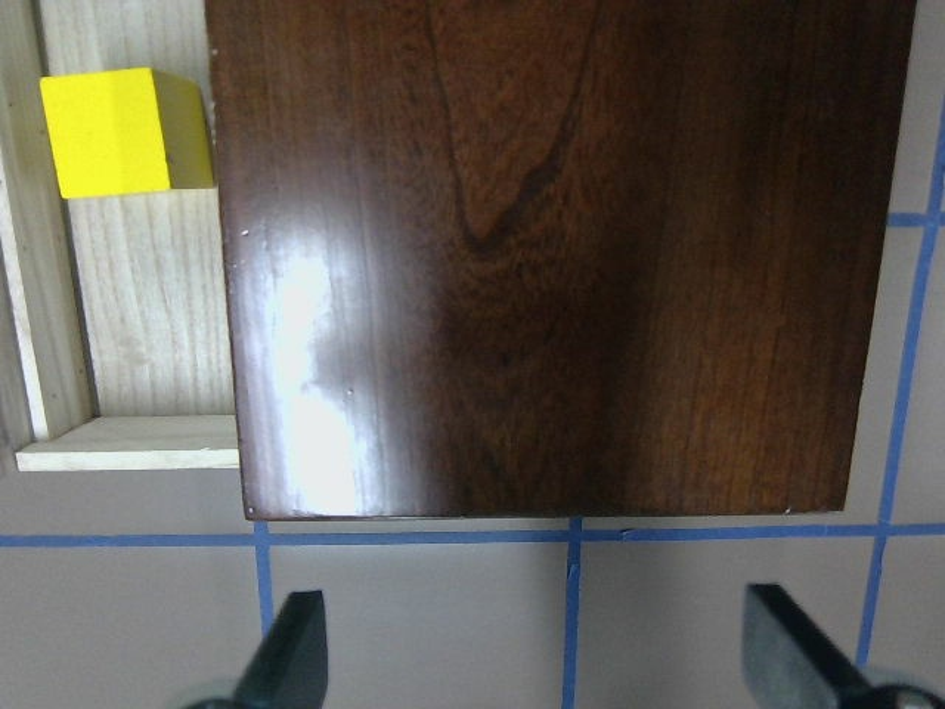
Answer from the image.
(1) Is the block beyond where the jaws end up after a 0.3 m advance along their pointing direction?
Solution: no
(2) How far does the block sit to either side of the jaws? Tell me briefly.
Solution: Close to 0.162 m to the left.
